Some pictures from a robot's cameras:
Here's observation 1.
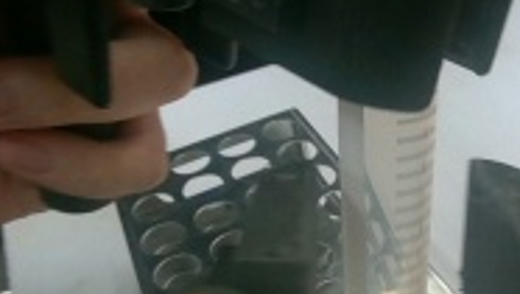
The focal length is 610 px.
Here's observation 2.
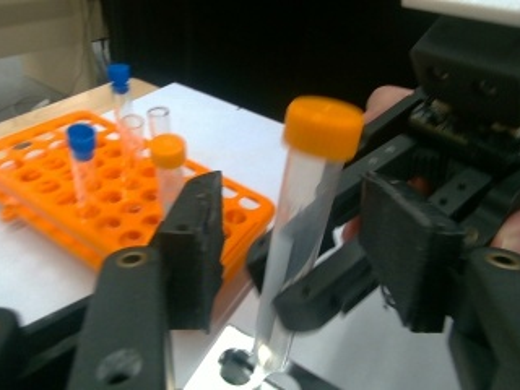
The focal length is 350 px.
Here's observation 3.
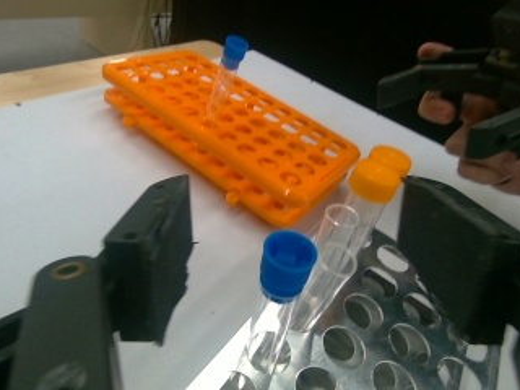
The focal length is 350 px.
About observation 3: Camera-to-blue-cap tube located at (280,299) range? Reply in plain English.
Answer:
It's about 111 millimetres away.
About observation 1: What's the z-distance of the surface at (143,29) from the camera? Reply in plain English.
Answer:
162 millimetres from the camera.
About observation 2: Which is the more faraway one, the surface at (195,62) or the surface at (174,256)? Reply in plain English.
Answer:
The surface at (195,62), by depth.
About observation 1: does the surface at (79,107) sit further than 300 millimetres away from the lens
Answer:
No.
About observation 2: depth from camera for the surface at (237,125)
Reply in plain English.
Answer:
493 millimetres from the camera.
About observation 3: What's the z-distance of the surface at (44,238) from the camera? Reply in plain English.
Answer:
Roughly 239 millimetres.
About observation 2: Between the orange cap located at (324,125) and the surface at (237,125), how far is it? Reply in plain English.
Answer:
Looks like 413 millimetres.
